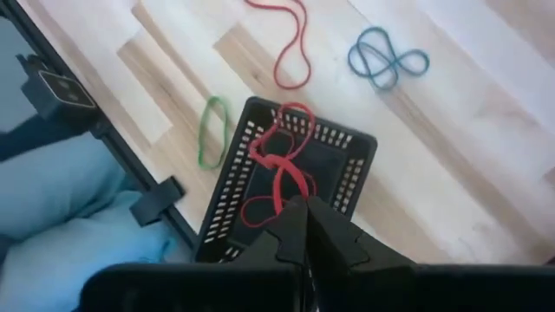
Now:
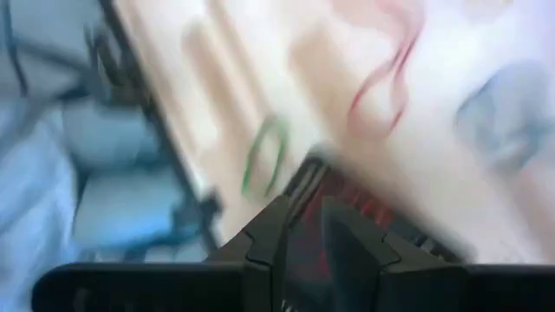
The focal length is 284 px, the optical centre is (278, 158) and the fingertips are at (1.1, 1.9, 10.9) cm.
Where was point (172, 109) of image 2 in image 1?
[118, 118]
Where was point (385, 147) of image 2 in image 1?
[305, 97]
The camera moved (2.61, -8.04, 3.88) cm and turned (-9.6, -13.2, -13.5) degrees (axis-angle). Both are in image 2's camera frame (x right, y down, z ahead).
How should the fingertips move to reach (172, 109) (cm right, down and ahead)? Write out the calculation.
In image 1: (118, 118)
Lens distortion: small
Without the rotation = (118, 118) rotated by (9.6, 13.2, 13.5) degrees = (208, 46)
Parallax in y = 46 − 109 = -63 px
Pixels from centre = 46 − 158 = -112 px
Depth = (focal length × move down − pixels from centre × move ahead) / parallax = (284 × (-8.04) − (-112) × 3.88) / (-63) = (-2283.36 − (-434.56)) / (-63) = -1848.8 / (-63) = 29.3 cm
Right of the camera ≈ -11.1 cm
Down from the camera ≈ -5.0 cm
Offset = (right, down, depth) − fingertips = (-11.1, -5.0, 29.3) − (1.1, 1.9, 10.9) = (-12.2, -6.9, 18.4) cm
If I closed now, would that point be between the fingertips? no
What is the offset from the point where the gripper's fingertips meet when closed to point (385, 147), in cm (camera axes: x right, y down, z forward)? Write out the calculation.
In image 1: (305, 97)
Lens distortion: small
Without the rotation = (305, 97) rotated by (9.6, 13.2, 13.5) degrees = (398, 57)
Parallax in y = 57 − 147 = -90 px
Pixels from centre = 57 − 158 = -101 px
Depth = (focal length × move down − pixels from centre × move ahead) / parallax = (284 × (-8.04) − (-101) × 3.88) / (-90) = (-2283.36 − (-391.88)) / (-90) = -1891.48 / (-90) = 21.0 cm
Right of the camera = (x − centre x) × depth / focal length = (385 − 278) × 21.0 / 284 = 7.9 cm
Down from the camera = (y − centre y) × depth / focal length = (147 − 158) × 21.0 / 284 = -0.8 cm
Offset = (right, down, depth) − fingertips = (7.9, -0.8, 21.0) − (1.1, 1.9, 10.9) = (6.8, -2.7, 10.1) cm
If I closed now, would that point be between the fingertips? no
